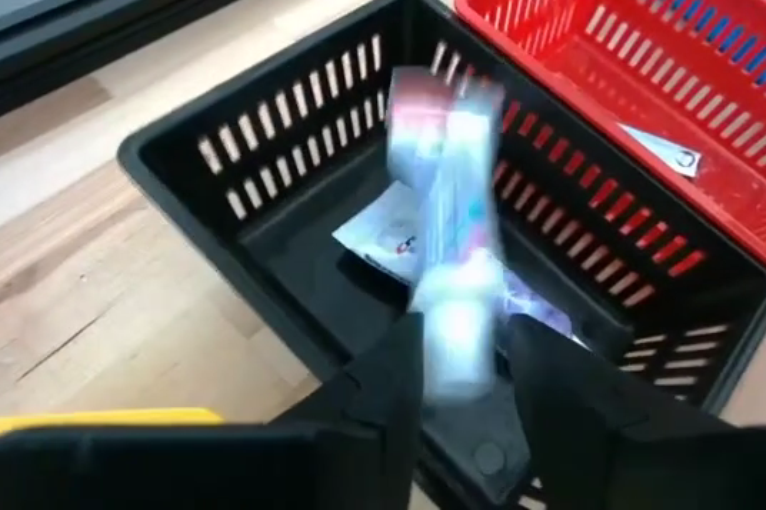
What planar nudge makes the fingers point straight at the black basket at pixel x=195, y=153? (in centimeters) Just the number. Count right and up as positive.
-7.6, 3.8

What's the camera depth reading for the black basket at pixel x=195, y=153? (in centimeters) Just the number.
13.1

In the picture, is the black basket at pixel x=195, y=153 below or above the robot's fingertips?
above

